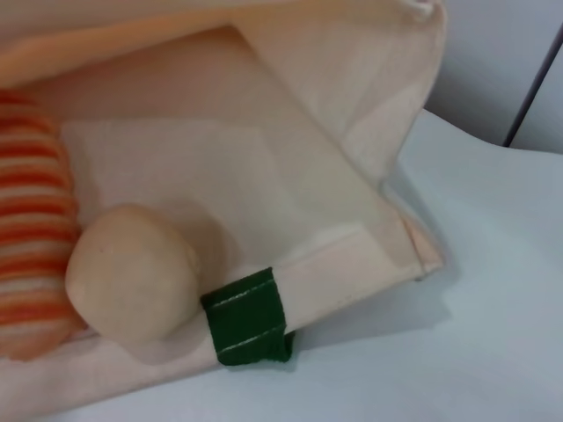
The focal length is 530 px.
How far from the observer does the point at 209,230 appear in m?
0.28

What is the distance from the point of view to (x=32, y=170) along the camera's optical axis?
26.7 centimetres

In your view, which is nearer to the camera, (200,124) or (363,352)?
(363,352)

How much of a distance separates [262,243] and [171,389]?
0.08m

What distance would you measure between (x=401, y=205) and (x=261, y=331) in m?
0.10

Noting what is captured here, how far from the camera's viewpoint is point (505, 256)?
0.868 feet

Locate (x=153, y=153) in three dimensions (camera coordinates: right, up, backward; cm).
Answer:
(-7.6, 3.4, -30.4)

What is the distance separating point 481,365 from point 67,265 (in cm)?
19.3

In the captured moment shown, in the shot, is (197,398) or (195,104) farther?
(195,104)

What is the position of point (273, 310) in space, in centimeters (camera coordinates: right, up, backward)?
(-0.7, -4.5, -24.5)

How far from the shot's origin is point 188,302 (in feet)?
0.77

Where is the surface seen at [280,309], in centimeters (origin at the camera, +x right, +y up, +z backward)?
(-0.3, -4.5, -24.5)

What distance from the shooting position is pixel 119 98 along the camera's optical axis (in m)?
0.32

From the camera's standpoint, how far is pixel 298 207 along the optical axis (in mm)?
280

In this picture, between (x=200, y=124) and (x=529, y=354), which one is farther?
(x=200, y=124)

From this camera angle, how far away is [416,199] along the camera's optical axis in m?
0.28

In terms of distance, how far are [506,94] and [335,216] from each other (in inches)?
5.33

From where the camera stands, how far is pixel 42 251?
24.7 cm

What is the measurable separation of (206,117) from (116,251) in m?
0.12

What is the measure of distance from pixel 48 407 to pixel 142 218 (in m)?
0.09

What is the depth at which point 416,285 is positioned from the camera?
10.27 inches
